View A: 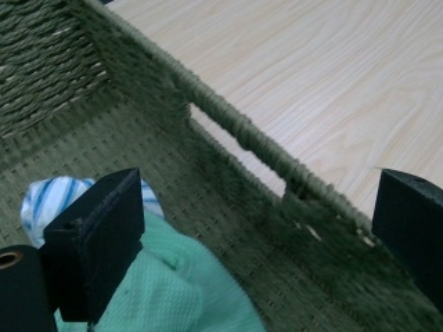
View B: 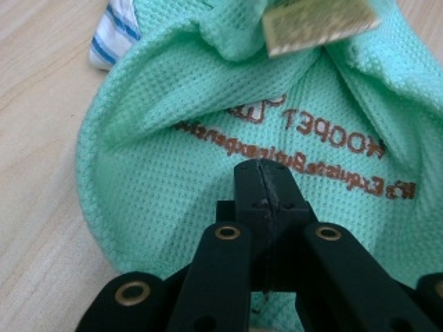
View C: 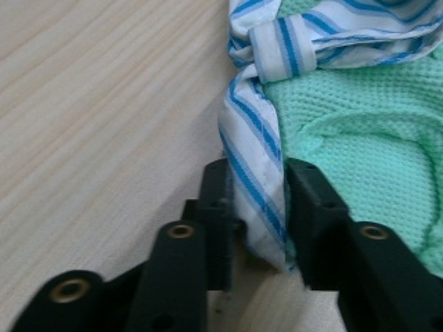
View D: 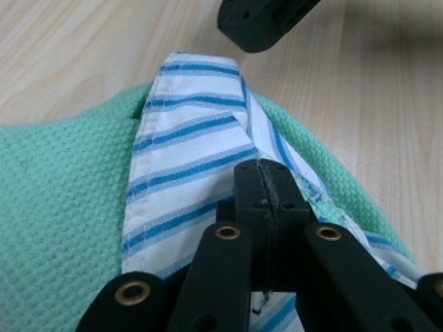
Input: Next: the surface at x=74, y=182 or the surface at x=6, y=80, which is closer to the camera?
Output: The surface at x=74, y=182.
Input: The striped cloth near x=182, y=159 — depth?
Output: 10.0 centimeters.
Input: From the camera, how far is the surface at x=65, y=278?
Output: 8.5 centimeters.
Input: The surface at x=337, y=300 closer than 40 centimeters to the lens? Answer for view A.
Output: Yes.
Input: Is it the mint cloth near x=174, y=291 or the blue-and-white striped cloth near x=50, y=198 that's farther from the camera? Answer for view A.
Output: The blue-and-white striped cloth.
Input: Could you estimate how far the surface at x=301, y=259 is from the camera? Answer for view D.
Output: 7.3 centimeters.
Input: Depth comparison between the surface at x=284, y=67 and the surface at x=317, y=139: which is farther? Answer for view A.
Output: The surface at x=284, y=67.
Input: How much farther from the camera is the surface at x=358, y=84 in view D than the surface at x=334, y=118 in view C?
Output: 5.7 centimeters.
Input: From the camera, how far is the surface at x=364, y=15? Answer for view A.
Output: 36.5 centimeters.
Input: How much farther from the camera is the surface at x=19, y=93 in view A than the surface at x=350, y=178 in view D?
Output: 14.6 centimeters.
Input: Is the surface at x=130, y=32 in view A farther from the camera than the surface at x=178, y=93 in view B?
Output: Yes.
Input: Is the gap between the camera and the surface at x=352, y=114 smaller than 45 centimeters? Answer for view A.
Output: Yes.
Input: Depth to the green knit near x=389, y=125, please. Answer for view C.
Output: 11.5 centimeters.
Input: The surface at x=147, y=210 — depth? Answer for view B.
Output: 9.4 centimeters.
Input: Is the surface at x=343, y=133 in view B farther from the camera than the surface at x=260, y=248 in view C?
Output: Yes.
